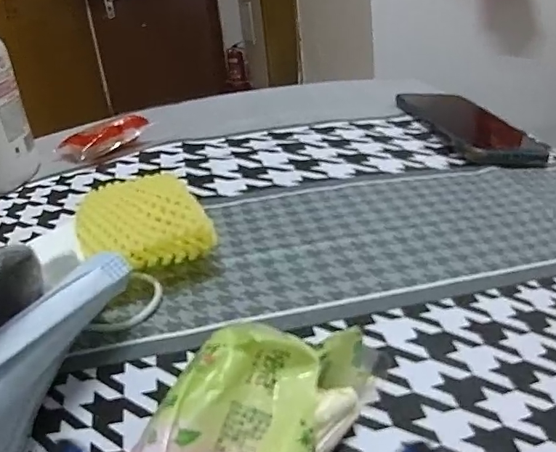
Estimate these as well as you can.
Prompt: Along the camera's viewing axis, how much farther is the spot at <288, 106> than the spot at <280, 351>?
Response: 324 mm

Prompt: What's the spatial distance between the spot at <371, 259> and the spot at <439, 345>?
Response: 60 mm

Prompt: dist the spot at <135, 391> to the spot at <280, 351>?
Response: 63 mm

Prompt: What's the range from the camera to the spot at <102, 391>?
Response: 144 mm

Prompt: What's the z-distance of the spot at <135, 391> from the camera?
Response: 144 mm

Prompt: Kindly provide the distance between the spot at <288, 106> and the spot at <102, 391>.
Response: 354 mm

Prompt: From this vantage point, how far off is the spot at <439, 345>?
Response: 153 mm

